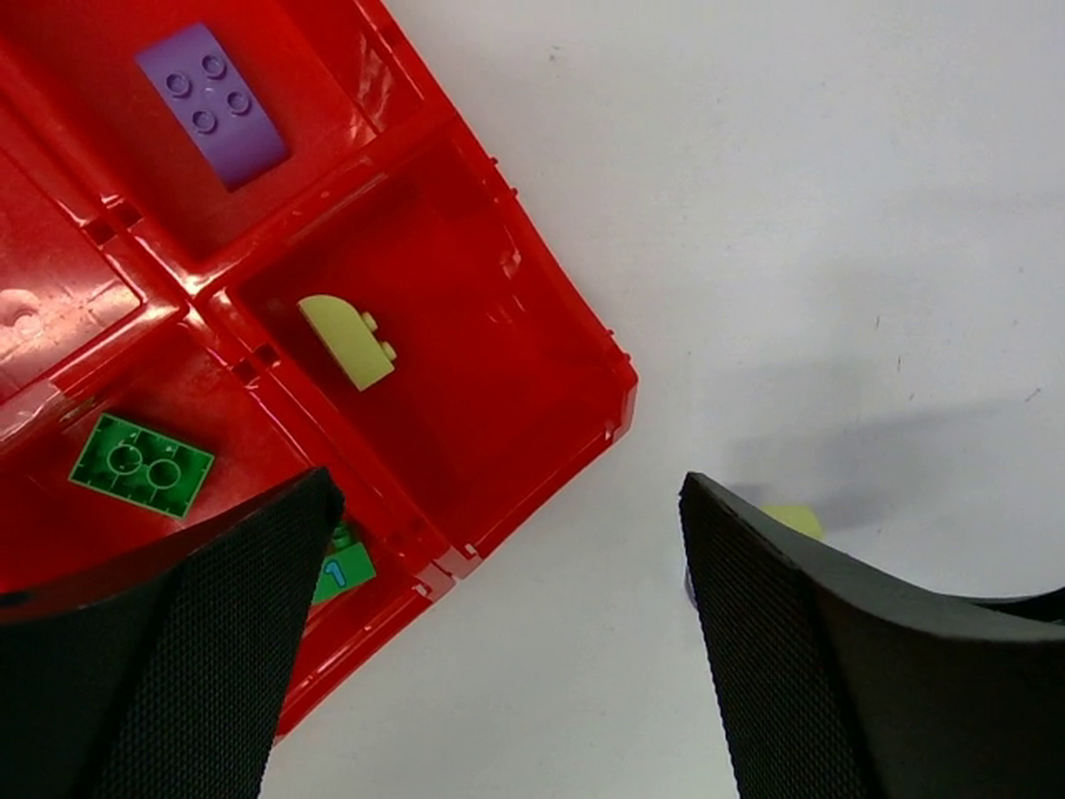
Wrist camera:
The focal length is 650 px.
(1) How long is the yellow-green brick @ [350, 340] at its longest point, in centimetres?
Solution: 4.5 cm.
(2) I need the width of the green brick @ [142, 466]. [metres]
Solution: 0.032 m.
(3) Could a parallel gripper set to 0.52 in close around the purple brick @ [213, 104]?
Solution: No.
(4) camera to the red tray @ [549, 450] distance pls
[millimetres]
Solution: 334 mm.
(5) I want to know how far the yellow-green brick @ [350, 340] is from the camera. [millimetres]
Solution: 288 mm.
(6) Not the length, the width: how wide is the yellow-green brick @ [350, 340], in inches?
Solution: 0.9 in.
